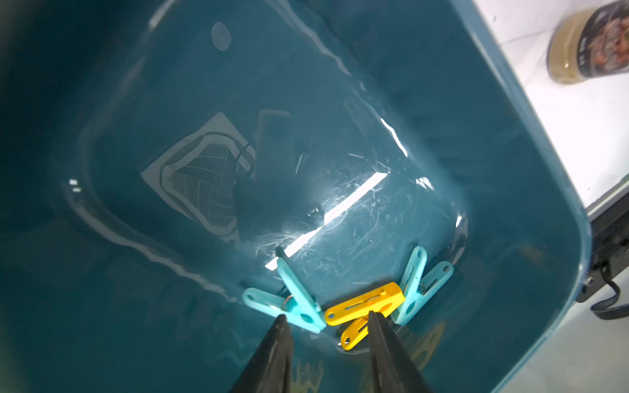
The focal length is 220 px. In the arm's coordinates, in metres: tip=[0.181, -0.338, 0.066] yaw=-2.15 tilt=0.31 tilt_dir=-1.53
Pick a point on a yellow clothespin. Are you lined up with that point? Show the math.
Yellow clothespin: pixel (364, 302)
Where the gripper would land: (305, 258)
Error right in the picture ≈ 0.042 m
Error up in the picture ≈ -0.041 m
Picture right, in the arm's axes = (cos(yaw), sin(yaw)) = (cos(-2.15), sin(-2.15)) = (-0.547, -0.837)
Picture up, in the arm's axes = (-sin(yaw), cos(yaw)) = (0.837, -0.547)
Move = error right · picture right + error up · picture up = 0.042 · (-0.547, -0.837) + (-0.041) · (0.837, -0.547) = (-0.057, -0.013) m
Goal = tip + move = (0.181, -0.338) + (-0.057, -0.013) = (0.124, -0.351) m
Distance to move = √((-0.057)² + (-0.013)²) = 0.058 m
Lined up (within 0.02 m)? 0.058 ≥ 0.02, so no
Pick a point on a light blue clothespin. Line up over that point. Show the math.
Light blue clothespin: pixel (299, 301)
Where the gripper would land: (305, 258)
Error right in the picture ≈ -0.005 m
Error up in the picture ≈ -0.027 m
Picture right, in the arm's axes = (cos(yaw), sin(yaw)) = (cos(-2.15), sin(-2.15)) = (-0.547, -0.837)
Picture up, in the arm's axes = (-sin(yaw), cos(yaw)) = (0.837, -0.547)
Move = error right · picture right + error up · picture up = -0.005 · (-0.547, -0.837) + (-0.027) · (0.837, -0.547) = (-0.020, 0.019) m
Goal = tip + move = (0.181, -0.338) + (-0.020, 0.019) = (0.161, -0.319) m
Distance to move = √((-0.020)² + 0.019²) = 0.028 m
Already lined up (within 0.02 m)? 0.028 ≥ 0.02, so no
